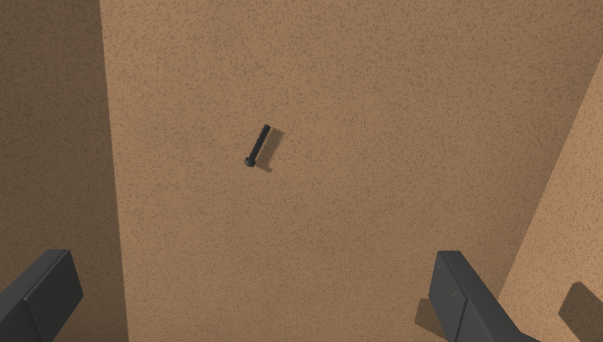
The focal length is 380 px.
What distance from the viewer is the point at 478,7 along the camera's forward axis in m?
0.141

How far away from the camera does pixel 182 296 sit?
0.635 feet

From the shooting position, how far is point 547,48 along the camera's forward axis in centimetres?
14.8

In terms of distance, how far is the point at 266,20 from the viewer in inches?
5.55

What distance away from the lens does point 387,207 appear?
0.176 meters

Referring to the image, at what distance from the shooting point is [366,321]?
0.670ft

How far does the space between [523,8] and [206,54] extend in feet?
0.398

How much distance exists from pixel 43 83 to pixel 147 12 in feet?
0.169

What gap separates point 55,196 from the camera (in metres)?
0.168

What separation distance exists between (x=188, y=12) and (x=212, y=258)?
11.1cm

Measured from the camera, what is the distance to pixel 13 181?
16.5 cm

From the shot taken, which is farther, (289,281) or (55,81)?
(289,281)

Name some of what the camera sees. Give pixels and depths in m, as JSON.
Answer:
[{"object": "bolt", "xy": [257, 147], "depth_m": 0.158}, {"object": "bin", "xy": [331, 172], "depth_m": 0.167}]

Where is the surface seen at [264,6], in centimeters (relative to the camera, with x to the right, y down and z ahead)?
(-1.4, -6.1, 13.9)

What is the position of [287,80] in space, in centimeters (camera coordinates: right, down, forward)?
(-0.6, -3.6, 15.0)

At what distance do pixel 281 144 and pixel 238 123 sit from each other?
2.0cm

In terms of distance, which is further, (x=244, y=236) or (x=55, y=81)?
(x=244, y=236)

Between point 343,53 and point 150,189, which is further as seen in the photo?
point 150,189
